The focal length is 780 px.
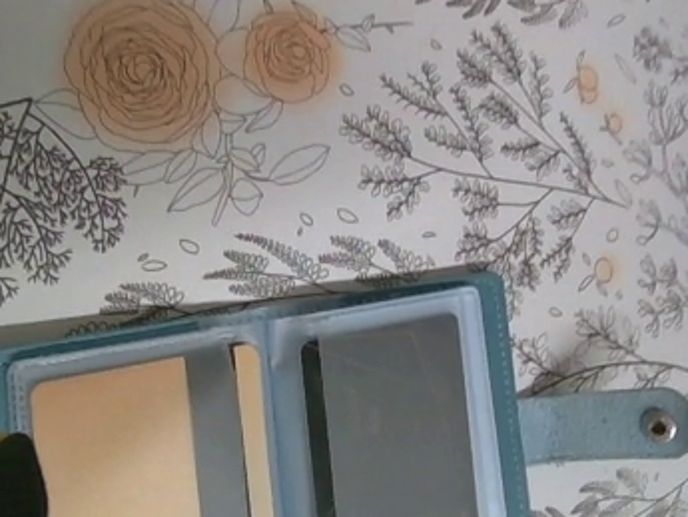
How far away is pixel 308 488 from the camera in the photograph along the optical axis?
0.206 metres

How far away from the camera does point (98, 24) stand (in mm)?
190

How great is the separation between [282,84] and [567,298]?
125 millimetres

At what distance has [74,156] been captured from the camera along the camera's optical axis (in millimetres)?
188

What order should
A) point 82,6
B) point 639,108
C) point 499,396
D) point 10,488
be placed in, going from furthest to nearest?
point 639,108, point 499,396, point 82,6, point 10,488

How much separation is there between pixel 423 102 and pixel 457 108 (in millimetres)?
14

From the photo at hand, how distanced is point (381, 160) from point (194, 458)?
98 mm

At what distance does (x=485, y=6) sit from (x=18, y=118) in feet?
0.500

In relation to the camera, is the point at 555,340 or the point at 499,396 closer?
the point at 499,396

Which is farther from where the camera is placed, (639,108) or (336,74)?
(639,108)

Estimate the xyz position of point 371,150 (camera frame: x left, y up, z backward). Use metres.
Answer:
(-0.008, 0.032, -0.230)

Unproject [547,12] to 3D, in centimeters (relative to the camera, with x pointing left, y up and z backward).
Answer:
(-7.2, 8.7, -26.7)

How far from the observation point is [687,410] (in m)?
0.239

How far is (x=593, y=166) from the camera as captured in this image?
277mm

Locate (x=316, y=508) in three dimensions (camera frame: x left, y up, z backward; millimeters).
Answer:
(7, -64, -207)

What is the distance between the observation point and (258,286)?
0.693 ft

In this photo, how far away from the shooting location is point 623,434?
0.803ft

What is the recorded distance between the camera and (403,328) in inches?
8.74

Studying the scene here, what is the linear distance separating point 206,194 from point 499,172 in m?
0.102

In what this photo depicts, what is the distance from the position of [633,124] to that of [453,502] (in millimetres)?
155

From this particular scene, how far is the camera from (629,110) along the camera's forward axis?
28.8cm

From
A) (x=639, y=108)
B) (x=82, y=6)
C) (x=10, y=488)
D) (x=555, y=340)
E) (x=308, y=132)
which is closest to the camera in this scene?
(x=10, y=488)

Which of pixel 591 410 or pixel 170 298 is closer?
pixel 170 298
